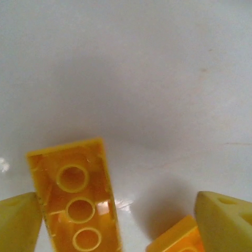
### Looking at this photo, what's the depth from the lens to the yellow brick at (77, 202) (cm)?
about 8.7 cm

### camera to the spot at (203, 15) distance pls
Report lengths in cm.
about 10.4 cm

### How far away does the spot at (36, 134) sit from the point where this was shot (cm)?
about 10.0 cm

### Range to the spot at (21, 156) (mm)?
about 101 mm

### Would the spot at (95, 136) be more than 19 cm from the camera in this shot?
nope

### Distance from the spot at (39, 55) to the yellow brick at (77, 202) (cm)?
about 6.8 cm

